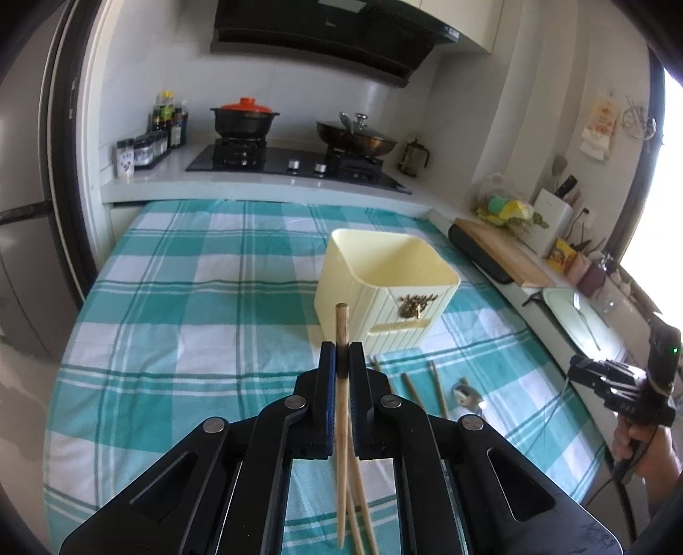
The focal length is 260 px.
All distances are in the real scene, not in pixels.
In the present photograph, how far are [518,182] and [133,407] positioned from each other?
129.0cm

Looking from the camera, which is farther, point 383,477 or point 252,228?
point 252,228

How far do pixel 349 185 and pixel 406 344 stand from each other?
56.9 cm

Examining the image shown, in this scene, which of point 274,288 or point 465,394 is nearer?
point 465,394

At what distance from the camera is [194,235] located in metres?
0.479

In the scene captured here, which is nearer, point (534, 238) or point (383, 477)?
point (383, 477)

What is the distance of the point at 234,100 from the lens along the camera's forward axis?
2.860ft

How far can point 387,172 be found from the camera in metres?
1.114

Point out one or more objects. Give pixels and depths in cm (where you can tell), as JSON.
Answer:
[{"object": "cream holder", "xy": [384, 290], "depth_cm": 27.4}, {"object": "wooden chopstick", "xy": [341, 410]}]

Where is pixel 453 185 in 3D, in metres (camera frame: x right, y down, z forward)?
(0.488, -0.415, 1.000)

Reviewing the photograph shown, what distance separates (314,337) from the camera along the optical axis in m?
0.355

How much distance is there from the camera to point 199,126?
886 millimetres

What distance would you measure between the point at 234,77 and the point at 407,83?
775 millimetres

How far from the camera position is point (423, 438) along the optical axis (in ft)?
0.179

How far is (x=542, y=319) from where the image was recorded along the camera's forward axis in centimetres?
45.3

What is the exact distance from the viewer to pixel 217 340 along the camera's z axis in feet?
1.013

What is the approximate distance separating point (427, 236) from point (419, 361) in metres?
0.487

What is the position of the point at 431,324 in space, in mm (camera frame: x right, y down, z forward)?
(130, 59, 354)
